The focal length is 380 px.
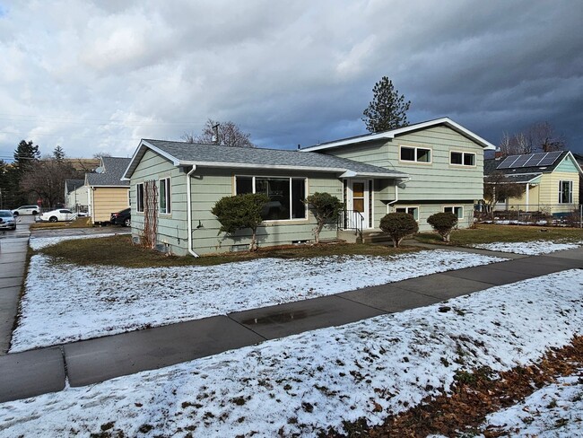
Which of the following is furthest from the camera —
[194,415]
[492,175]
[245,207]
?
[492,175]

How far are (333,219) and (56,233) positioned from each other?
667 inches

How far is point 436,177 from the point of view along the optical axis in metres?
17.3

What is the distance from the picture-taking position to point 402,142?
16.1 metres

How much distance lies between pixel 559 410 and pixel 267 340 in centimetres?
312

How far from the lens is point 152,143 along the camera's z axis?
42.3 feet

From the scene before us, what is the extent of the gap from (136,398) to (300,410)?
1.46 m

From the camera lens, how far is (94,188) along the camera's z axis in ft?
92.7

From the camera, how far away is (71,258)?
39.4 feet

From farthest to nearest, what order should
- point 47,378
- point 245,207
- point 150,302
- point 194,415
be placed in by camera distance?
point 245,207, point 150,302, point 47,378, point 194,415

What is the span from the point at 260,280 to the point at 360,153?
10482 millimetres

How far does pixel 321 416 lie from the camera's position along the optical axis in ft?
11.0

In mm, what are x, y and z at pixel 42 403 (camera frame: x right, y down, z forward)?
(-2222, 1646, 3369)

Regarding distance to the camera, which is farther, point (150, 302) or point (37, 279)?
point (37, 279)

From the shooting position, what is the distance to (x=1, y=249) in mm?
14812

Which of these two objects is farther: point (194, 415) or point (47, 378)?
point (47, 378)

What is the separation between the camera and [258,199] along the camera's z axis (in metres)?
11.3

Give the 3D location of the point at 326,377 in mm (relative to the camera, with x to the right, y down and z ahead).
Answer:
(351, 1611, 3840)

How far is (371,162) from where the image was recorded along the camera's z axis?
16344 millimetres

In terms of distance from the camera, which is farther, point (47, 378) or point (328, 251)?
point (328, 251)

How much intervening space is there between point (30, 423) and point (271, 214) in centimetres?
995

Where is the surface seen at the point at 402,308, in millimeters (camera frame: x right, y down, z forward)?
(1806, 1455, 6152)

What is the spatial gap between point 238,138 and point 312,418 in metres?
46.5
